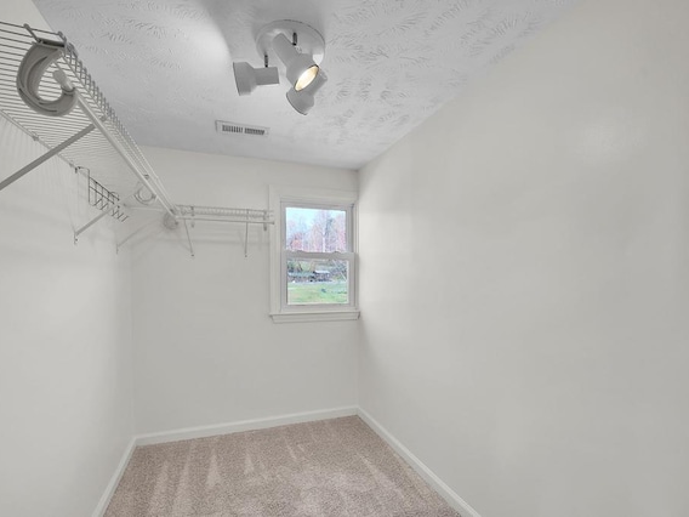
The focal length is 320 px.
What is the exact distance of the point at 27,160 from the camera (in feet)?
3.73

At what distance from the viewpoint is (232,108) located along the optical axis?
194cm

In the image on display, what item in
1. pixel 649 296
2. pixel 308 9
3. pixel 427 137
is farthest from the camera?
pixel 427 137

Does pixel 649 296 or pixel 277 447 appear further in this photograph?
pixel 277 447

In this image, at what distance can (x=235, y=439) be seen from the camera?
101 inches

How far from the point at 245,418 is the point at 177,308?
1.08m

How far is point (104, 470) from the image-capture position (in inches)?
72.4

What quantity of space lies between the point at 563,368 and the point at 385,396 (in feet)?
5.16

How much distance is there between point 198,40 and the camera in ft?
4.44

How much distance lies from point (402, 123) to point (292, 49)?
1.06 meters

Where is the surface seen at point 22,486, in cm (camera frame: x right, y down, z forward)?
(-108, 76, 107)

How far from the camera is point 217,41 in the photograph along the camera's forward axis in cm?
136

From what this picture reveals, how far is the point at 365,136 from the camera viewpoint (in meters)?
2.33

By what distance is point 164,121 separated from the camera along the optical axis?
210 centimetres

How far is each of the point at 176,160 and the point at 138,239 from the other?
69 centimetres

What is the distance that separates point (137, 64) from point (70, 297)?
113 centimetres

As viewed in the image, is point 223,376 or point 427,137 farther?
point 223,376

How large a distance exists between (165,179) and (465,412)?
2656 mm

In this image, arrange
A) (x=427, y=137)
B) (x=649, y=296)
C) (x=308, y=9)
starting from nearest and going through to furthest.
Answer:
1. (x=649, y=296)
2. (x=308, y=9)
3. (x=427, y=137)

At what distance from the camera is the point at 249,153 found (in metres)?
2.65

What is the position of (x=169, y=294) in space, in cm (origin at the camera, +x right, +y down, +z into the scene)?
(-139, 28, 255)

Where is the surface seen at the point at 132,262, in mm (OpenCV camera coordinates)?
(-1631, 32, 2469)

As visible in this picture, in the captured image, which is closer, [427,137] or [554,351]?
[554,351]
